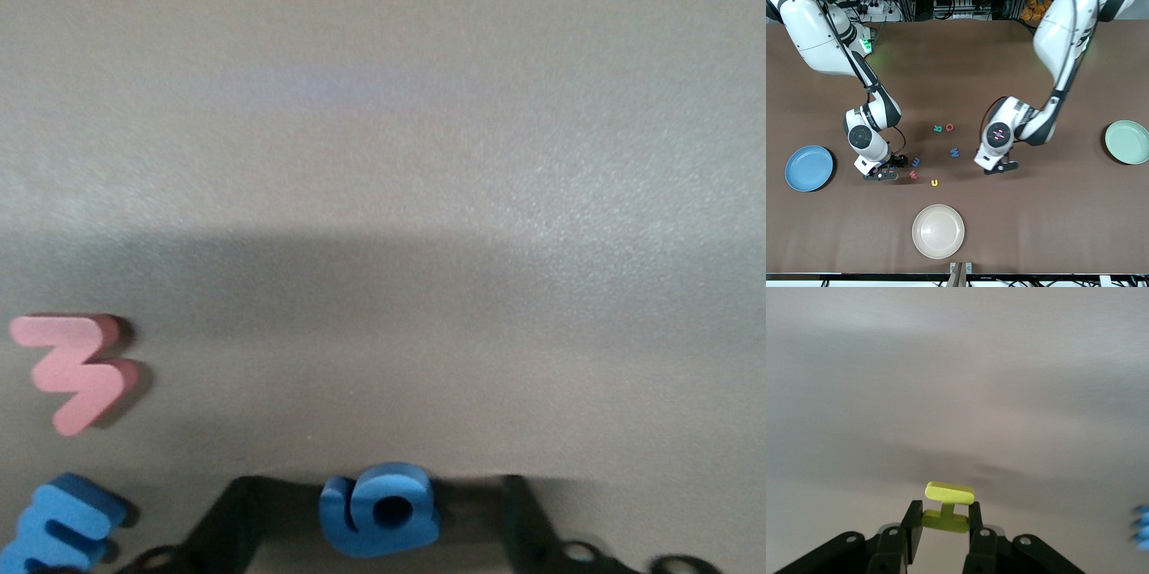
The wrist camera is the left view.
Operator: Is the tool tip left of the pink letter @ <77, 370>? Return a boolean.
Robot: false
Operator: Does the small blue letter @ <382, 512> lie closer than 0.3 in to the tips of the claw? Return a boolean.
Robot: false
